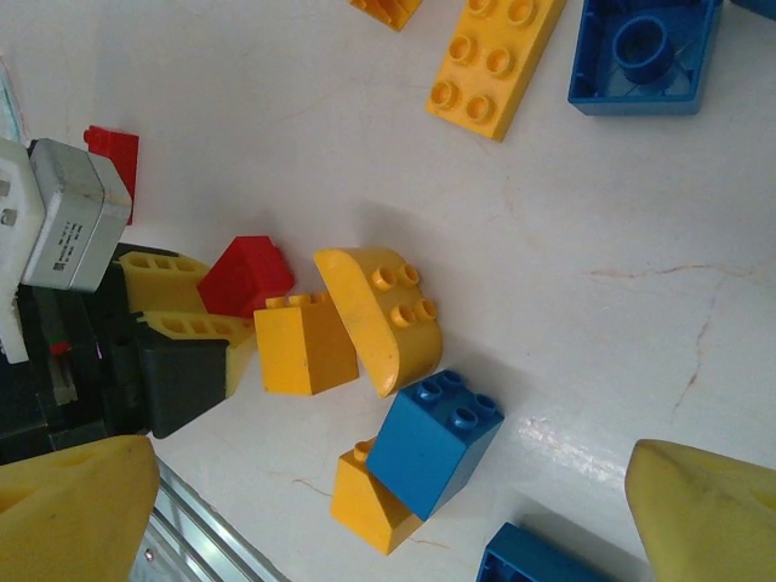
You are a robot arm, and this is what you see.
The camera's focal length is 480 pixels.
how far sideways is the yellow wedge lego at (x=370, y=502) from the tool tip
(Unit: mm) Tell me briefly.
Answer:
From here, 8 millimetres left.
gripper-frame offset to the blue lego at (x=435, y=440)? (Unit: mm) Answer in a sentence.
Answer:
Using the gripper's own axes, the move from the fingertips to the blue lego at (x=435, y=440) is 16 millimetres right, 49 millimetres down and 56 millimetres forward.
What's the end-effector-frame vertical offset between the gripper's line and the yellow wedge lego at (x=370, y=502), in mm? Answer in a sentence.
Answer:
The yellow wedge lego at (x=370, y=502) is 86 millimetres down.
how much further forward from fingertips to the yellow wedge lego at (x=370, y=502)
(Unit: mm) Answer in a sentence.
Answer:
The yellow wedge lego at (x=370, y=502) is 61 millimetres ahead.
